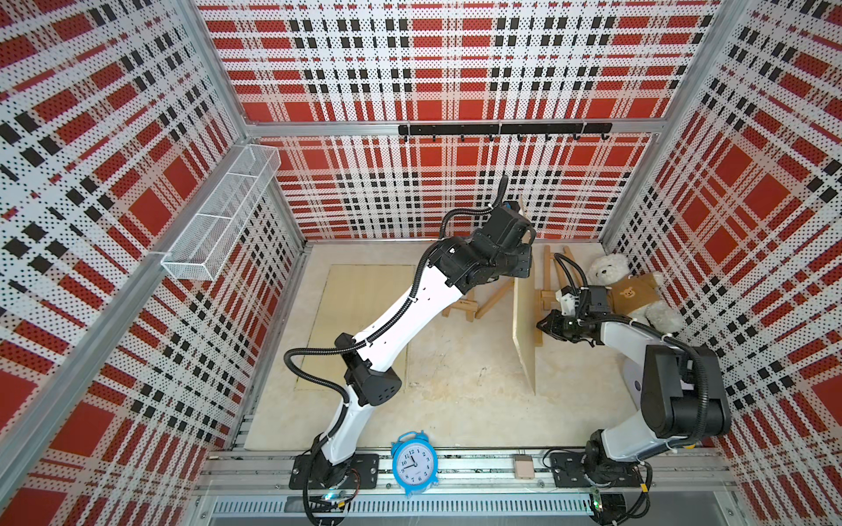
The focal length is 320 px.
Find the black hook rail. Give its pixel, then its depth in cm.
(460, 129), 89.6 cm
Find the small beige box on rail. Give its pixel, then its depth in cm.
(523, 467), 74.0 cm
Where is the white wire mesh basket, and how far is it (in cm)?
(201, 253), 69.2 cm
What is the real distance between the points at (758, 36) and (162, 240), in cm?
129.8
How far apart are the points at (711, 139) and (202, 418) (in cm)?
139.8
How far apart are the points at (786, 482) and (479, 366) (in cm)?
64.8
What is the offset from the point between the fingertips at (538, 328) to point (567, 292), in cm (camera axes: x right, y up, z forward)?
6.0, 10.8, -6.3
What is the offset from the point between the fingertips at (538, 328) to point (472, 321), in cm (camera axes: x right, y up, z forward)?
-18.6, 0.9, 6.7
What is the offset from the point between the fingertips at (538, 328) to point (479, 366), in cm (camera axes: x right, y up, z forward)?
-17.5, -10.7, -2.3
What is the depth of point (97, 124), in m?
0.535
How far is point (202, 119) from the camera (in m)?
0.774
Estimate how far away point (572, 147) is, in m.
0.987
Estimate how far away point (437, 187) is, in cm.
110.9
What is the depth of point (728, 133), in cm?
74.1
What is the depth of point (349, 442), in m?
0.625
